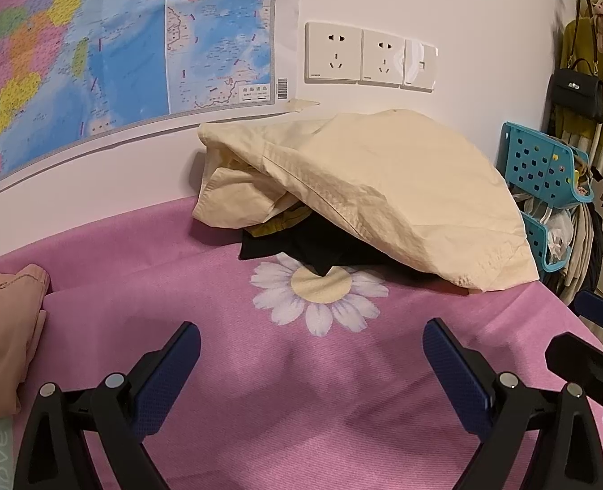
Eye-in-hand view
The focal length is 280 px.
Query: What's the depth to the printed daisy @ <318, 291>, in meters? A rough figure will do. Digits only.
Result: 0.28
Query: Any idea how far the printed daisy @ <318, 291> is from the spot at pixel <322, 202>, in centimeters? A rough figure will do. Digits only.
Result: 9
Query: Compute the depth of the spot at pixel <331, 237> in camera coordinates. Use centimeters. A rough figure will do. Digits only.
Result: 31
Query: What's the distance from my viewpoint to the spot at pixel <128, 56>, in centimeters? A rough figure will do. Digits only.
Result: 20
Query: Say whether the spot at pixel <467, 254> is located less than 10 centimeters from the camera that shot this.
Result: No.
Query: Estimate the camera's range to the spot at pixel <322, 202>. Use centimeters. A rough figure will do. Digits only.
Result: 25
